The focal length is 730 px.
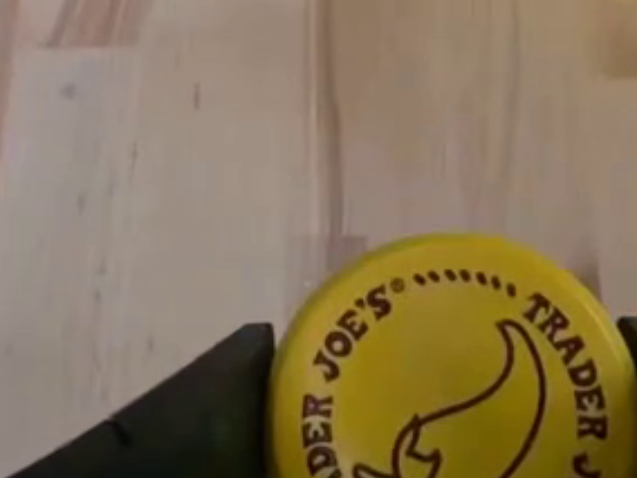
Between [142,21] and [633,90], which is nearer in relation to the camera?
[633,90]

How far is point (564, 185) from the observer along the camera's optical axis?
20.6 cm

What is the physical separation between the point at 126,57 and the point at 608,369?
0.19m

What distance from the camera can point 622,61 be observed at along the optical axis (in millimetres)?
214

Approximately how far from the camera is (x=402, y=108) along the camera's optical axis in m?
0.22

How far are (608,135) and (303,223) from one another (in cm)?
9.3

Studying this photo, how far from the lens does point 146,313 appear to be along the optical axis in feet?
0.69

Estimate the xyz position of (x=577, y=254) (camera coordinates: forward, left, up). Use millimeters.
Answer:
(200, -73, -4)

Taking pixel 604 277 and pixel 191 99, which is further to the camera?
pixel 191 99

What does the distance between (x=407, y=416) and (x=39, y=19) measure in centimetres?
20.4

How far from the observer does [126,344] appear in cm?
21.0

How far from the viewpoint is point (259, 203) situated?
216 millimetres

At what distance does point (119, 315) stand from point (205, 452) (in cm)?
14.4

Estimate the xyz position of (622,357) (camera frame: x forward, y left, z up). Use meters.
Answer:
(0.089, -0.038, -0.015)

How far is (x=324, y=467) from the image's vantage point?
0.09m

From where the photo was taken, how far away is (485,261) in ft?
0.31

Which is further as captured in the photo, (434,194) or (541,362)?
(434,194)
